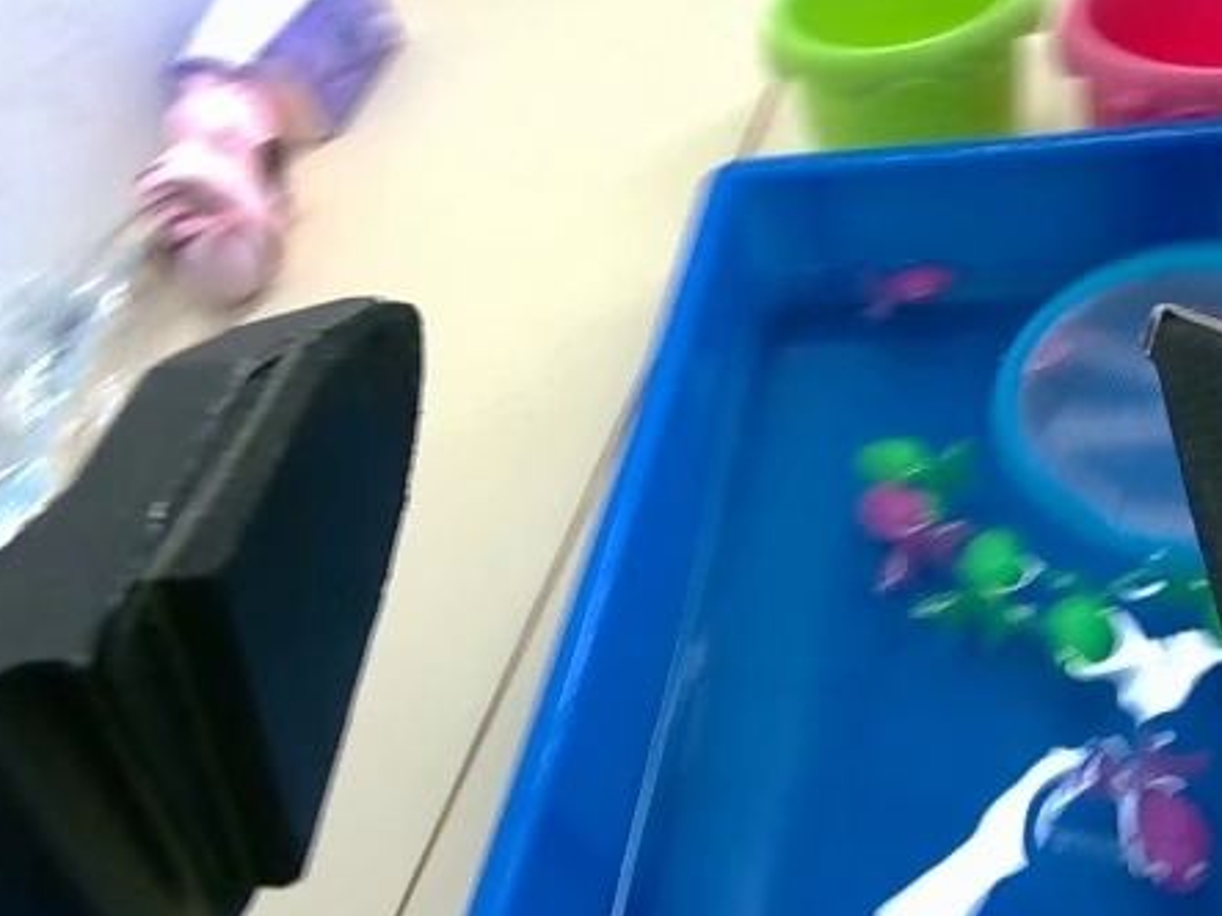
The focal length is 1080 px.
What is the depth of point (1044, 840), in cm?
25.9
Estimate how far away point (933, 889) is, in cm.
25.8
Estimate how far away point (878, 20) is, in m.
0.460
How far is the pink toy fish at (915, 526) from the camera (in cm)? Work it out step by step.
Actual size ≈ 2.5 cm
Edges: (905, 488), (927, 567)
Size in the image = √((927 − 905)² + (567 − 488)²) = 82 px
Depth = focal length × actual size ÷ size in the image = 1080 × 2.5 ÷ 82 = 32.9 cm
